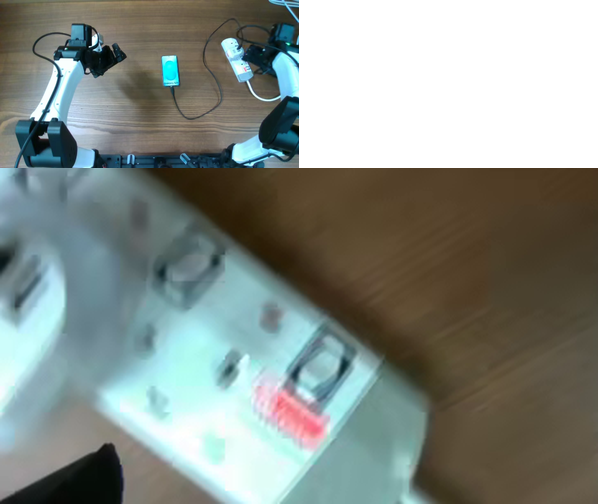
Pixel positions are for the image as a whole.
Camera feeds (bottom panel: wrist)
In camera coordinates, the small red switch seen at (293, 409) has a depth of 17 cm.
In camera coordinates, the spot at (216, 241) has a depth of 18 cm.
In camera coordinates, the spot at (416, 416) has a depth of 18 cm.
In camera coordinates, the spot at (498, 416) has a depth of 19 cm.
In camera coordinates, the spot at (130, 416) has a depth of 18 cm.
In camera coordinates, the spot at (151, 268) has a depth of 17 cm.
